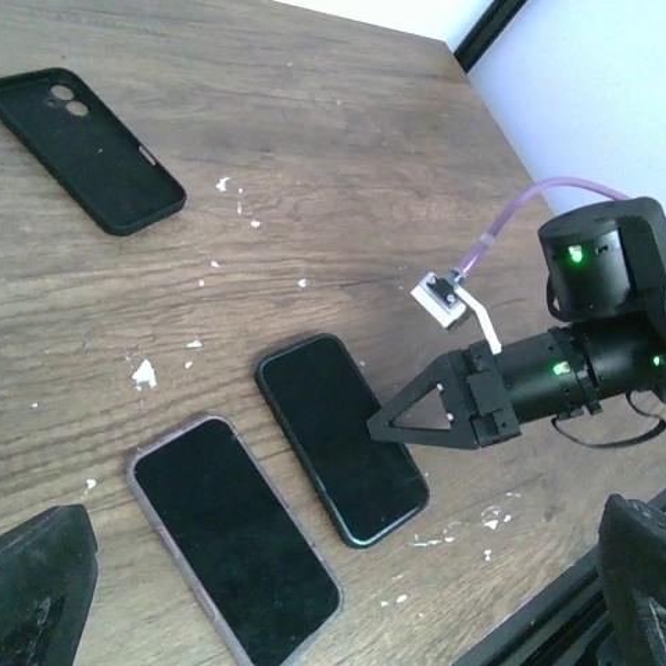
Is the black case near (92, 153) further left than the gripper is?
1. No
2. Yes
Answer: 2. Yes
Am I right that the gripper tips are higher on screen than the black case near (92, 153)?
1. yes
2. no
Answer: 2. no
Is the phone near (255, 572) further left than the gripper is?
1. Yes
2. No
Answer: 1. Yes
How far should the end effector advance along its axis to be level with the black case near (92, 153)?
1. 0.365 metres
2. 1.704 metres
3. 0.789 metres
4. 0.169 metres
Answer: 1. 0.365 metres
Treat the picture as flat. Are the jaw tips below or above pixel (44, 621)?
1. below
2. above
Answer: 2. above
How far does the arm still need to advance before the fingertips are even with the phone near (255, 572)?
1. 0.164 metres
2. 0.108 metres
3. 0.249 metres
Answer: 1. 0.164 metres
